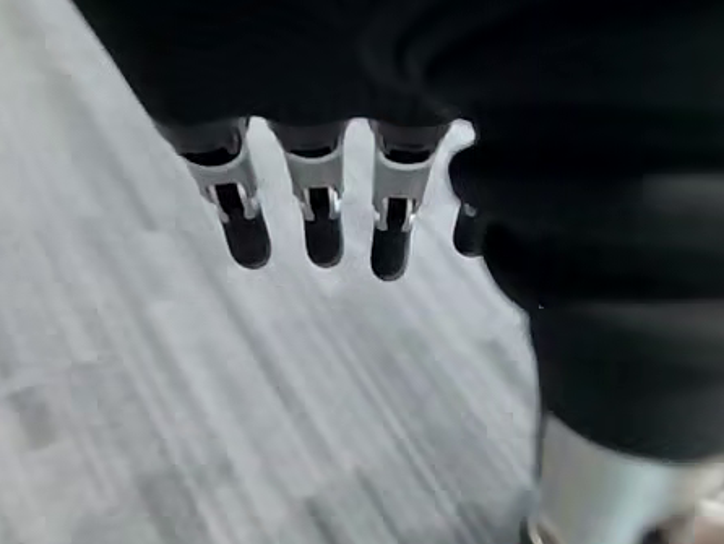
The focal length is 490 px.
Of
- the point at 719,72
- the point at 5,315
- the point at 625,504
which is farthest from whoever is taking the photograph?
the point at 5,315

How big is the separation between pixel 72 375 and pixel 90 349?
3.7 centimetres

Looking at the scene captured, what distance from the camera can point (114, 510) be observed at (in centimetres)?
53.7

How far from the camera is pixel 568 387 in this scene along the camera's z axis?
9.5 centimetres

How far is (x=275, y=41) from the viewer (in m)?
0.08

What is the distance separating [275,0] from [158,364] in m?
0.63

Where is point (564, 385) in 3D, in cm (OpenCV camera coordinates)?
(4.0, 2.2, 9.7)

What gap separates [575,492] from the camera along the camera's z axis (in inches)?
4.91

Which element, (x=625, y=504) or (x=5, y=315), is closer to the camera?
(x=625, y=504)

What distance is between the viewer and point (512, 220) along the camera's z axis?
7.5 centimetres

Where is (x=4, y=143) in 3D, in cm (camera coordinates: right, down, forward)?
(-53.4, -19.1, 72.7)

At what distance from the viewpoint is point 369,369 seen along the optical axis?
712 millimetres

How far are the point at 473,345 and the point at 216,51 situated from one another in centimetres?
75.4

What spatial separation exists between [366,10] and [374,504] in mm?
656

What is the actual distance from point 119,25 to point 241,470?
1.988ft

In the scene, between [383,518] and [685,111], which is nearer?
[685,111]

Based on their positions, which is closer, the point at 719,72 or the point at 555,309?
the point at 719,72

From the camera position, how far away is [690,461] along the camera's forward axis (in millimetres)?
94

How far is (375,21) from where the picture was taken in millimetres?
68

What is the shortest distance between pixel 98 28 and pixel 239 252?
91mm

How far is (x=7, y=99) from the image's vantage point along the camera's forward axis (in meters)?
0.77

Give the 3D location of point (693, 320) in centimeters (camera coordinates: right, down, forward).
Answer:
(4.5, 0.7, 6.9)

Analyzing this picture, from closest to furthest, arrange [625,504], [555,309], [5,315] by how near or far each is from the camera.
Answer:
[555,309] < [625,504] < [5,315]
